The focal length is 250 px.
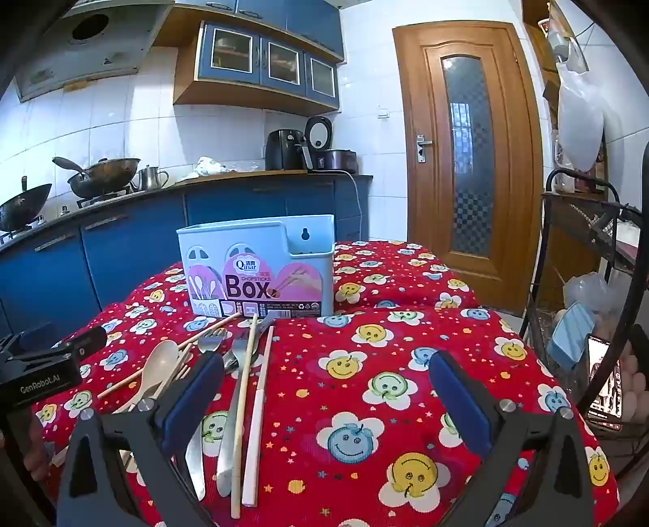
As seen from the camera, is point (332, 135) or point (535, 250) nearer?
point (535, 250)

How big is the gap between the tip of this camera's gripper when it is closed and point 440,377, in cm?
6.1

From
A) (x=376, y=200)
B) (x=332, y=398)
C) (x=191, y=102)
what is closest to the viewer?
(x=332, y=398)

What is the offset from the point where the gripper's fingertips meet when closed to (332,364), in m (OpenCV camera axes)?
(0.005, 0.031, 0.065)

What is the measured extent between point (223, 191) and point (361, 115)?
1199 millimetres

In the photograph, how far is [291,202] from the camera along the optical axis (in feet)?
3.617

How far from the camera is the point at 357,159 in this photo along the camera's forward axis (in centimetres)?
158.2

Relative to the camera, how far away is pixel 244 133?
4.260 feet

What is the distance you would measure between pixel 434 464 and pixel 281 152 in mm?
1426

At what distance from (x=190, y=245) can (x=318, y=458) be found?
257mm

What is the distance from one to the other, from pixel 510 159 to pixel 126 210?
1.758 metres

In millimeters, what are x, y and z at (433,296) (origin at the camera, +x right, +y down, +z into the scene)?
(146, 20, 313)

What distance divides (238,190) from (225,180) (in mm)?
69

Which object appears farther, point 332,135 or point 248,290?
point 332,135

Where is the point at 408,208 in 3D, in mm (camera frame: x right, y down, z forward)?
(526, -462, 1466)

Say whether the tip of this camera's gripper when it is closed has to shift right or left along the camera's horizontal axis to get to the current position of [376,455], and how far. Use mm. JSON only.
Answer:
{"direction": "right", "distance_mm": 27}

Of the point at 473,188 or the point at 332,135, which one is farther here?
the point at 332,135

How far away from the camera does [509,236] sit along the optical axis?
113.4 centimetres

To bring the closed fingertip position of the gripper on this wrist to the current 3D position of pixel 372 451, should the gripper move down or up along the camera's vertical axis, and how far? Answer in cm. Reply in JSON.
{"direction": "down", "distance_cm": 6.0}

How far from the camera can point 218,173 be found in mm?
782

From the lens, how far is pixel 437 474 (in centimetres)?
9.3

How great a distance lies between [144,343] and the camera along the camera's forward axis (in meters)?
0.218

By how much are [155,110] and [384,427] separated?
4.963ft

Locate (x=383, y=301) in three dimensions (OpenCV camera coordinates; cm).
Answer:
(7.7, 2.6, 32.1)

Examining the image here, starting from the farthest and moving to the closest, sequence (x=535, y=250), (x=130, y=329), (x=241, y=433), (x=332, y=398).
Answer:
(x=535, y=250) > (x=130, y=329) > (x=332, y=398) > (x=241, y=433)

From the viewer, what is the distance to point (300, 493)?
0.305 feet

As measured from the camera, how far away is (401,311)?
265 mm
